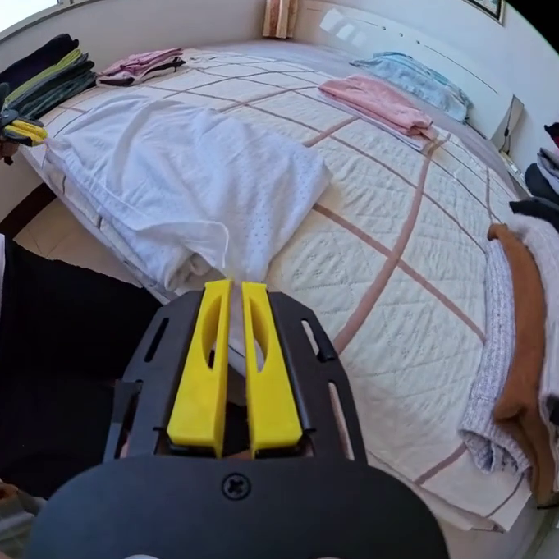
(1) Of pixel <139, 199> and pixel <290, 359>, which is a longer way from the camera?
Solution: pixel <139, 199>
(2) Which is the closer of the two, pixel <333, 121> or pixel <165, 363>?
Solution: pixel <165, 363>
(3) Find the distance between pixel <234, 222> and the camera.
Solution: 23.2 centimeters
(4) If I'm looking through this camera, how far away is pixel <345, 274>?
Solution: 22.9 centimeters
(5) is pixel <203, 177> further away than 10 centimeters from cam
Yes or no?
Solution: yes
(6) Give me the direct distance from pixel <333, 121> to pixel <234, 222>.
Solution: 37.1 centimeters
